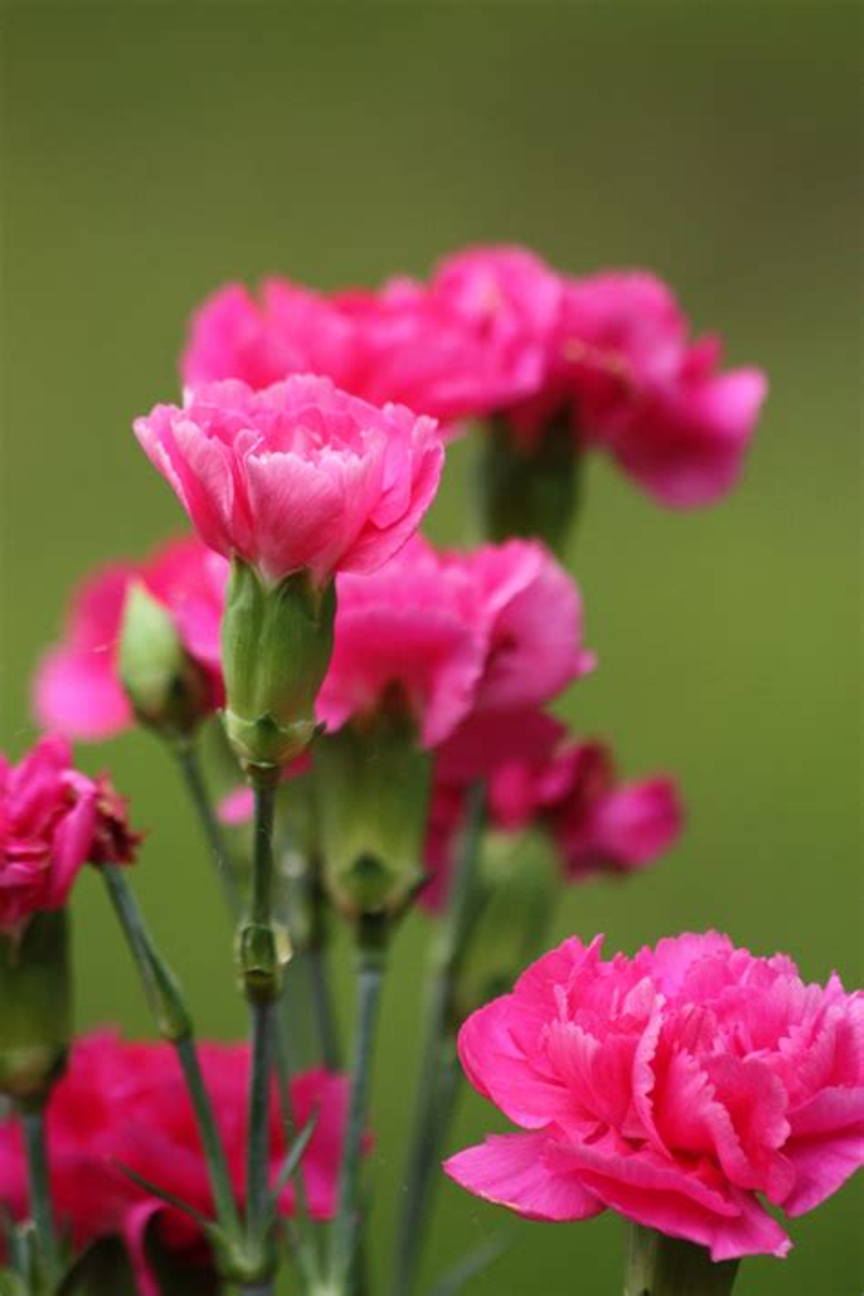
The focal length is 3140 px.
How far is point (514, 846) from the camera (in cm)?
52.6
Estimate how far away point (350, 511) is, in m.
0.385
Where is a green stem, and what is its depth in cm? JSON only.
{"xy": [174, 1036], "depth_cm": 42.0}
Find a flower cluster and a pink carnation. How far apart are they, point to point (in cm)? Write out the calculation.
Flower cluster: pixel (511, 358), depth ≈ 50.2 cm
Pink carnation: pixel (296, 473), depth ≈ 38.0 cm
Difference across the image ≈ 3.8 cm
Depth difference = 50.2 - 38.0 = 12.2 cm
Distance = sqrt(difference across the image^2 + depth difference^2) = sqrt(3.8^2 + 12.2^2) = 12.8 cm
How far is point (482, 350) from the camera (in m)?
0.494
